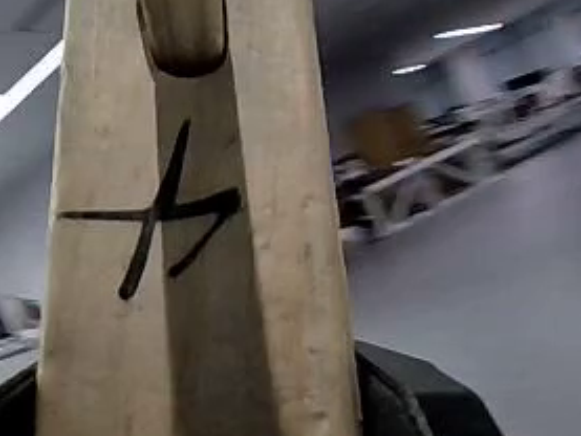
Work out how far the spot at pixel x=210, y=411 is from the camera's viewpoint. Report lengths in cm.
7.6
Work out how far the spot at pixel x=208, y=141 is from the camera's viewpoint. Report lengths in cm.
9.7
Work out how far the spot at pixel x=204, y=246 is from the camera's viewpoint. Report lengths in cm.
8.8
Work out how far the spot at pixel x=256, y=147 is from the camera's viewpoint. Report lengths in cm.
9.6
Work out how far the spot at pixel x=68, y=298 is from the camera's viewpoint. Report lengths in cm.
8.2
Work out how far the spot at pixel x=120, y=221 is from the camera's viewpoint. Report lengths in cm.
8.9
